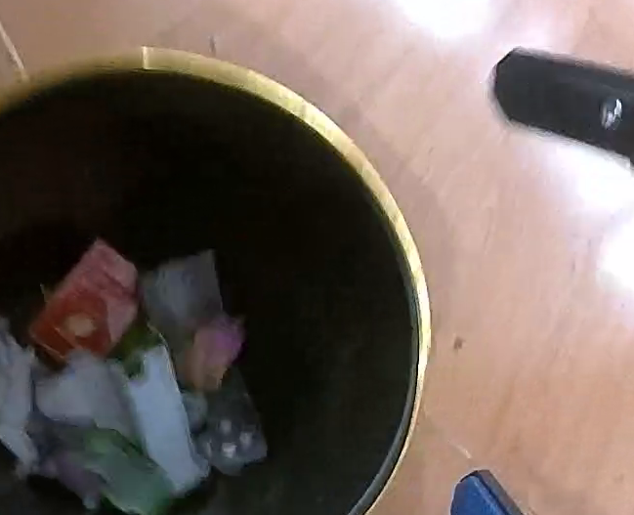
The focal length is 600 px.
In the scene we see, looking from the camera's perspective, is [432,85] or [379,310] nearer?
[379,310]

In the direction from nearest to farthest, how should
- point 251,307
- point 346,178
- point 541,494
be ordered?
point 346,178 → point 251,307 → point 541,494

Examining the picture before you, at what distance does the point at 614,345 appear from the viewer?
654mm

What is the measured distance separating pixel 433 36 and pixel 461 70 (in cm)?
5.4

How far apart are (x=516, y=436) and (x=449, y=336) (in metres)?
0.124

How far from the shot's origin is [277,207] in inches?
12.92

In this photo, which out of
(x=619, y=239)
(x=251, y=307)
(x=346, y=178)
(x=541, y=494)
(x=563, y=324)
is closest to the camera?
(x=346, y=178)

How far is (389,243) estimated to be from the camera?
0.295 meters

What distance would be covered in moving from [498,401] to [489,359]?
4.2 cm

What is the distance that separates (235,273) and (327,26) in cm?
38.1

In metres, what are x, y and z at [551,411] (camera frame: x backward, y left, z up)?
(-0.584, -0.252, -0.154)

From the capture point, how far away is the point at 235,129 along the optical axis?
0.278m

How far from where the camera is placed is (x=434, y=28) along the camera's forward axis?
70.7 cm

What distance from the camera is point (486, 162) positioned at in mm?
659

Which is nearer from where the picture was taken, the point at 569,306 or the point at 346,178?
the point at 346,178

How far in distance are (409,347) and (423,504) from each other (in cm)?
28.8

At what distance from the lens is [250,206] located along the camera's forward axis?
1.100 ft

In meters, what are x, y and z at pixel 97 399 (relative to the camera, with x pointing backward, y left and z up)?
(-0.339, 0.132, -0.086)

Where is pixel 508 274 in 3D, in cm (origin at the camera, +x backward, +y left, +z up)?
(-61.5, -20.4, -1.4)

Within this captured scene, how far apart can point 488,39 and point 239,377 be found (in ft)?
1.889

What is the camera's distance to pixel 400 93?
0.649 meters

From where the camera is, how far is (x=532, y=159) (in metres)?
0.692

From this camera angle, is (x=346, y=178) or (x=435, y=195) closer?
(x=346, y=178)
